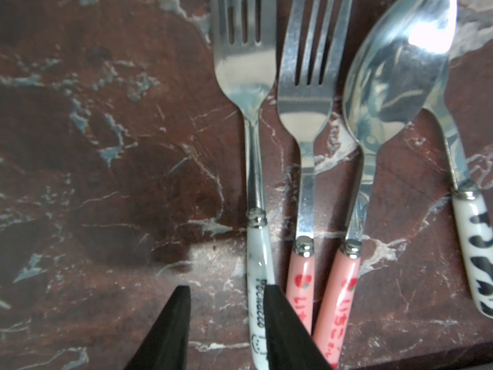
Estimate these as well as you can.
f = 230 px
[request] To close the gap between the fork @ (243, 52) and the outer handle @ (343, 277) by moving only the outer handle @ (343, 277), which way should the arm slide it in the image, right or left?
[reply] left
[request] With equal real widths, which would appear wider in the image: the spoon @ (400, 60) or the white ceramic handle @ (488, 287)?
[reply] the spoon
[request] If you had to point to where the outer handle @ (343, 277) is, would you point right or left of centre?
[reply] right
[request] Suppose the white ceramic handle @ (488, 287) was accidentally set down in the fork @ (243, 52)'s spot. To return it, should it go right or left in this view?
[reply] right
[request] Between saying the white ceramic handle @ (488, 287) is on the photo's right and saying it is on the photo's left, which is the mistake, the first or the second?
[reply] the second
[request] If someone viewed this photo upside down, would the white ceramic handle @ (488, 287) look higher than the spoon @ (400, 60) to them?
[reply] yes
